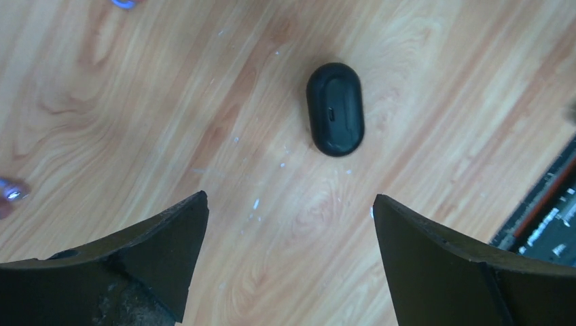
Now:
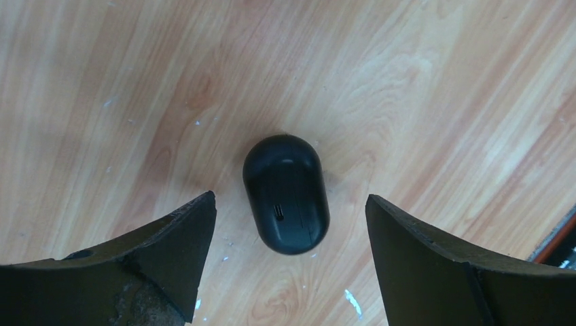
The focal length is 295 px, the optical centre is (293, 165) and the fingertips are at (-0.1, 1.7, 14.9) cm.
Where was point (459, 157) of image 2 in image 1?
[462, 101]
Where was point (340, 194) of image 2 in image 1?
[372, 120]
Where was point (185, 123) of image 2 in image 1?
[269, 52]
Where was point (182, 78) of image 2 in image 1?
[271, 20]
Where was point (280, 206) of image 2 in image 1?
[333, 109]
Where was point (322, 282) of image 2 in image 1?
[353, 198]
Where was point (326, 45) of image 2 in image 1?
[368, 5]
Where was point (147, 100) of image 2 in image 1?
[246, 33]
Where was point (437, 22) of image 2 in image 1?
out of view
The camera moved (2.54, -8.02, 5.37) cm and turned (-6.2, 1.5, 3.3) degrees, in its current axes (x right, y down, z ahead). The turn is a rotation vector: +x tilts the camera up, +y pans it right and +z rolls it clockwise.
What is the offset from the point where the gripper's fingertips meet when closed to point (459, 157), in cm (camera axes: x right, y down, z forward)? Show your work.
In image 1: (462, 101)
Lens distortion: small
Without the rotation = (462, 101) rotated by (6.2, -1.5, -3.3) degrees = (452, 58)
Parallax in y = 58 - 157 = -99 px
Pixels from centre = 58 - 165 = -107 px
Depth = (focal length × move down - pixels from centre × move ahead) / parallax = (295 × (-8.02) - (-107) × 5.37) / (-99) = (-2365.9 - (-574.59)) / (-99) = -1791.31 / (-99) = 18.1 cm
Right of the camera ≈ 10.3 cm
Down from the camera ≈ -0.5 cm
Offset = (right, down, depth) - fingertips = (10.3, -0.5, 18.1) - (-0.1, 1.7, 14.9) = (10.4, -2.2, 3.2) cm
If I closed now, would that point be between the fingertips? no
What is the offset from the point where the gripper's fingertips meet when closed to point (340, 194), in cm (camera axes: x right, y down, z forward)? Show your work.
In image 1: (372, 120)
Lens distortion: small
Without the rotation = (372, 120) rotated by (6.2, -1.5, -3.3) degrees = (362, 83)
Parallax in y = 83 - 194 = -111 px
Pixels from centre = 83 - 165 = -82 px
Depth = (focal length × move down - pixels from centre × move ahead) / parallax = (295 × (-8.02) - (-82) × 5.37) / (-111) = (-2365.9 - (-440.34)) / (-111) = -1925.56 / (-111) = 17.3 cm
Right of the camera = (x - centre x) × depth / focal length = (340 - 293) × 17.3 / 295 = 2.8 cm
Down from the camera = (y - centre y) × depth / focal length = (194 - 165) × 17.3 / 295 = 1.7 cm
Offset = (right, down, depth) - fingertips = (2.8, 1.7, 17.3) - (-0.1, 1.7, 14.9) = (2.9, 0.0, 2.4) cm
If I closed now, would that point be between the fingertips? no
